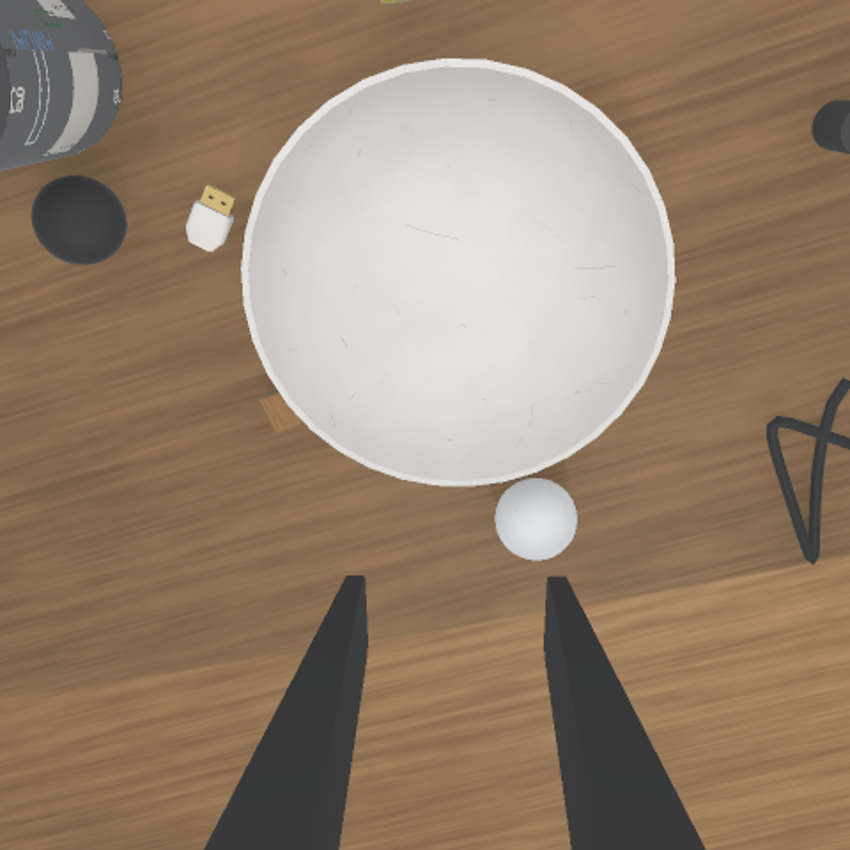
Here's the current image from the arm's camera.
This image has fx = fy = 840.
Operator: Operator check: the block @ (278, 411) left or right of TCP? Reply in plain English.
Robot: Measured against the claw, the block @ (278, 411) lies left.
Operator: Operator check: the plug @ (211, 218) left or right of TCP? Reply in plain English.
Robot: Measured against the claw, the plug @ (211, 218) lies left.
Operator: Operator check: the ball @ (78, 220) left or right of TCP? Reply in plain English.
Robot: Measured against the claw, the ball @ (78, 220) lies left.
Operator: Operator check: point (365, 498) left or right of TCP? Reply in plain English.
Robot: Measured against the claw, point (365, 498) lies left.
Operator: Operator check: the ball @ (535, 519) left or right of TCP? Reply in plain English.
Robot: Measured against the claw, the ball @ (535, 519) lies right.
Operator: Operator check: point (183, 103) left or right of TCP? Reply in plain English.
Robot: Measured against the claw, point (183, 103) lies left.
